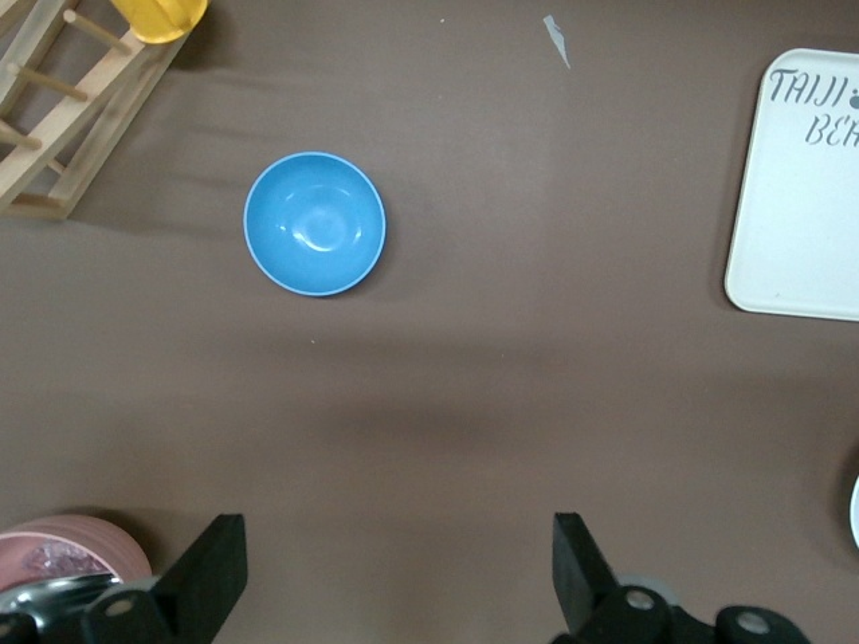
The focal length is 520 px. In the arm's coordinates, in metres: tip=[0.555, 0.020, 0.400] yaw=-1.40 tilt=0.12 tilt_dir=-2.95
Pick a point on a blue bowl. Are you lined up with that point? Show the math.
Blue bowl: at (316, 223)
Spot straight below the gripper: (423, 309)
Offset right in the picture ≈ -0.109 m
Offset up in the picture ≈ 0.094 m
Picture right, in the arm's axes = (cos(yaw), sin(yaw)) = (cos(-1.40), sin(-1.40)) = (0.170, -0.985)
Picture up, in the arm's axes = (-sin(yaw), cos(yaw)) = (0.985, 0.170)
Move = offset right × picture right + offset up × picture up = -0.109 × (0.170, -0.985) + 0.094 × (0.985, 0.170) = (0.074, 0.123) m
Target = tip + move = (0.555, 0.020) + (0.074, 0.123) = (0.629, 0.143) m
Distance to move = √(0.074² + 0.123²) = 0.144 m
Lined up (within 0.02 m)? 0.144 ≥ 0.02, so no
